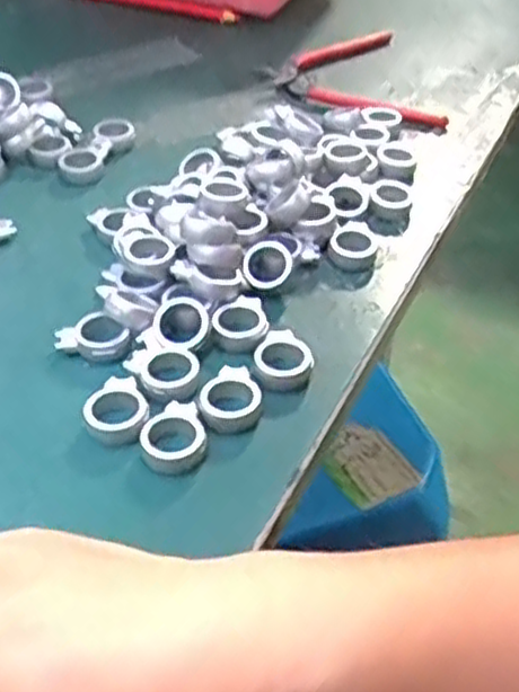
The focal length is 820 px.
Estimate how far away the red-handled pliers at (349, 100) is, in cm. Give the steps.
Edge pixels: (273, 79), (448, 119)
Physical span across the line of sight ≈ 12.9 cm
Span in the image = √((448 - 273)² + (119 - 79)²) = 180 px
Distance = focal length · physical span / span in the image = 820 · 12.9 / 180 = 58.8 cm
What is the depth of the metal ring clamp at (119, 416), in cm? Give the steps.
Edge pixels: (115, 376), (115, 446)
Physical span across the line of sight ≈ 2.9 cm
Span in the image = 446 - 376 = 70 px
Distance = focal length · physical span / span in the image = 820 · 2.9 / 70 = 34.0 cm
